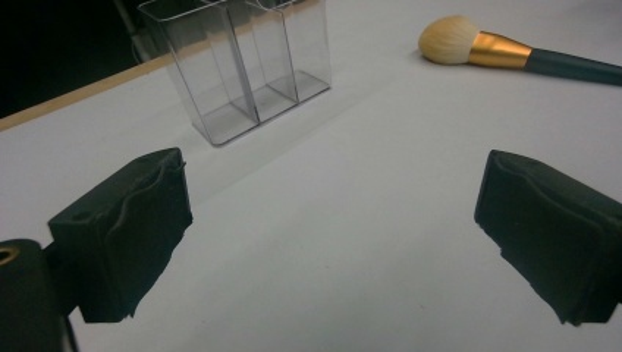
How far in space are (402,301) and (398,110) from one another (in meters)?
0.16

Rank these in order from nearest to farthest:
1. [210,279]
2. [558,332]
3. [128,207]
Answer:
[128,207] < [558,332] < [210,279]

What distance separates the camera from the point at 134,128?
11.86 inches

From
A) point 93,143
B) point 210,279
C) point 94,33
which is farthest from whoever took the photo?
point 94,33

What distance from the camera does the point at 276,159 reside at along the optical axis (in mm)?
240

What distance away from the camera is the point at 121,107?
0.34 metres

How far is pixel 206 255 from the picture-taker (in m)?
0.18

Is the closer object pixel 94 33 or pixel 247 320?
pixel 247 320

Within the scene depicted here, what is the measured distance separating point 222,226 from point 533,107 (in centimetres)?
24.6

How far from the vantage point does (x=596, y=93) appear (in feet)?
0.81

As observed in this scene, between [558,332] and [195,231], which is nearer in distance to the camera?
[558,332]

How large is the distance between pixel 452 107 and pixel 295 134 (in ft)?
0.42

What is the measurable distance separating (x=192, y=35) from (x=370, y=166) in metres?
0.15

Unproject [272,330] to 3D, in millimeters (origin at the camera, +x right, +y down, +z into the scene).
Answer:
(-18, 73, 149)

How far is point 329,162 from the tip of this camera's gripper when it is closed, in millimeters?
122

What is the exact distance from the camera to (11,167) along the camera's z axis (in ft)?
0.91

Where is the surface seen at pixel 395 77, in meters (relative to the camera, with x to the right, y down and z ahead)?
(0.081, -0.096, 0.306)

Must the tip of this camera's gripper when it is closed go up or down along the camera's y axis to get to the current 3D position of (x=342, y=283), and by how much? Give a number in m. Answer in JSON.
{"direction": "down", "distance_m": 0.059}

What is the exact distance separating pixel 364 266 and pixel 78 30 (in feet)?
5.70

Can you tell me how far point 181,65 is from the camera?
214 mm

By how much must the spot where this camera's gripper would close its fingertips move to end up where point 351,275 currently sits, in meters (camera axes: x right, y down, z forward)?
(0.016, 0.056, 0.056)

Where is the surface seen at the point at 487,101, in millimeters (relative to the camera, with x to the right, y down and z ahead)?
(144, -61, 258)

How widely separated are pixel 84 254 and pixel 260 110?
0.713ft

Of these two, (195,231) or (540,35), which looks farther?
(540,35)

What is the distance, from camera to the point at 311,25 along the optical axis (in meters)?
0.25

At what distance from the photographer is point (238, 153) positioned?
25.1 cm

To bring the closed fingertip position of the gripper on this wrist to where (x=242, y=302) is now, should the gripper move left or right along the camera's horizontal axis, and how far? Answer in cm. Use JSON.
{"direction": "left", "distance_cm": 3.9}
